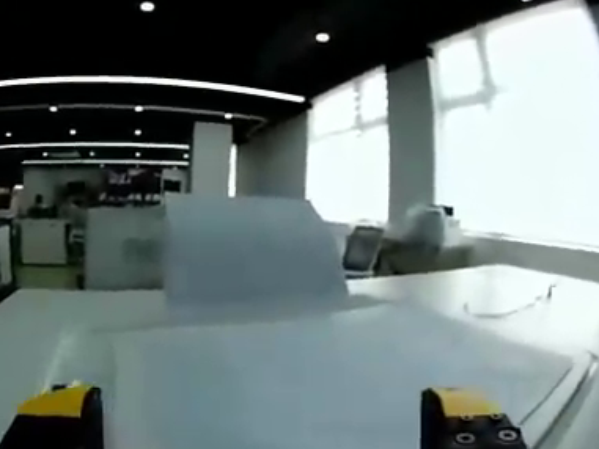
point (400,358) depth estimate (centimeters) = 23.5
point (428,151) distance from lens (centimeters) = 289.8
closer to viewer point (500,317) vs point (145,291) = point (500,317)
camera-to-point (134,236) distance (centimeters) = 102.2
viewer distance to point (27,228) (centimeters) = 389.2
